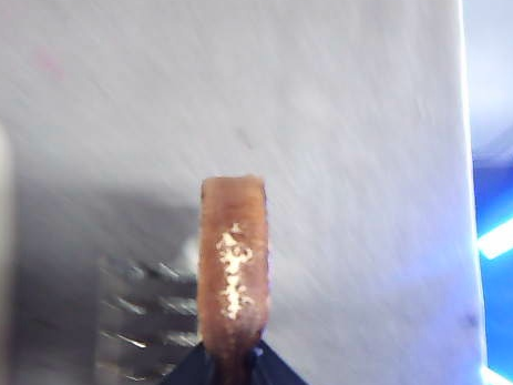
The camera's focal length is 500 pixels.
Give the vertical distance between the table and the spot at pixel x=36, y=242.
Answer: 0 millimeters
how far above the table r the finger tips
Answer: 163 millimeters
